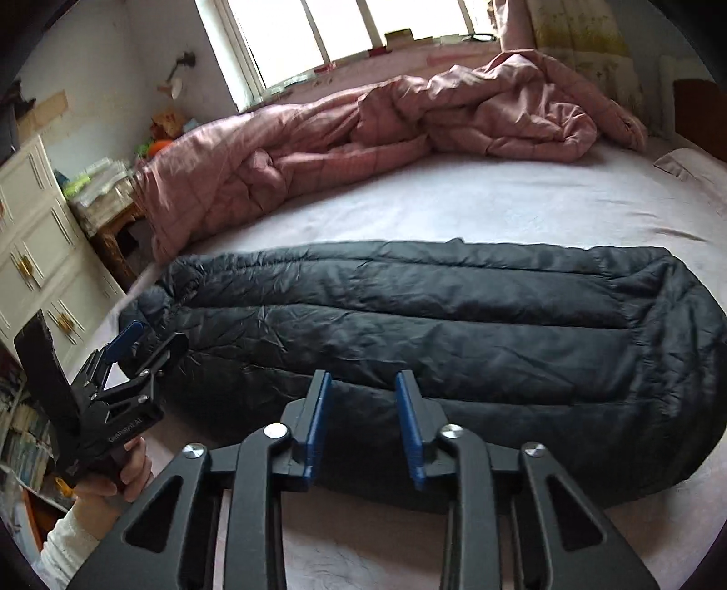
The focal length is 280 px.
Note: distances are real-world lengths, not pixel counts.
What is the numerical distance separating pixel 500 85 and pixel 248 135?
0.62m

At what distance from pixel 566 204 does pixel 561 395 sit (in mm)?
370

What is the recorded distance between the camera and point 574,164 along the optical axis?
0.41 m

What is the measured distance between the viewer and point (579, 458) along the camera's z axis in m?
0.09

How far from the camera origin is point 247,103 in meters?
1.17

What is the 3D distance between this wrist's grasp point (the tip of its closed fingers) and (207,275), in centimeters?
22.4

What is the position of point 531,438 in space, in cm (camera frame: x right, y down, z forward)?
(7.6, 6.0, 9.9)

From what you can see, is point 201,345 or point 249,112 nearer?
point 201,345

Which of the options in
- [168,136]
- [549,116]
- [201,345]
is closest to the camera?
[201,345]

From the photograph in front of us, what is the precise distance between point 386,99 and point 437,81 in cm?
14.6

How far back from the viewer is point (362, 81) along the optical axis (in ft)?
3.03

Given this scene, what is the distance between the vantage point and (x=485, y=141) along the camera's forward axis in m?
0.49

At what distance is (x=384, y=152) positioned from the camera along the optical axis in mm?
546

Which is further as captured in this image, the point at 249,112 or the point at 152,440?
the point at 249,112

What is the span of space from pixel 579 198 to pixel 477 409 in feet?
1.40

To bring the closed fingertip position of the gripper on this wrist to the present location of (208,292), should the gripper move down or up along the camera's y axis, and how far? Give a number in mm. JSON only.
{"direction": "up", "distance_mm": 50}

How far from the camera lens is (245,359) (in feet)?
0.58

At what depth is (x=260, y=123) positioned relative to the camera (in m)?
0.53

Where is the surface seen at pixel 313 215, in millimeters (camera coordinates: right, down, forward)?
(-96, -174, 512)

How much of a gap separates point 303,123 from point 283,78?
1002 millimetres

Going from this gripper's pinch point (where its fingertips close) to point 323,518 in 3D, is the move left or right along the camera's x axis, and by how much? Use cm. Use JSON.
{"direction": "left", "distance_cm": 2.8}

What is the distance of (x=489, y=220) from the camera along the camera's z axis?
0.35 m

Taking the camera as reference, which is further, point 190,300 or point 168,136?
point 168,136

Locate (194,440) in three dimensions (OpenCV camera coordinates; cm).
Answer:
(-16.4, 13.0, 21.3)

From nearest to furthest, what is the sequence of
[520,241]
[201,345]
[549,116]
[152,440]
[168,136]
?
[201,345] → [152,440] → [520,241] → [549,116] → [168,136]

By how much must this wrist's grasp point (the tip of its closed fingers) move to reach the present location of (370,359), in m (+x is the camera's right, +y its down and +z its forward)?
(0.002, -0.009, 0.014)
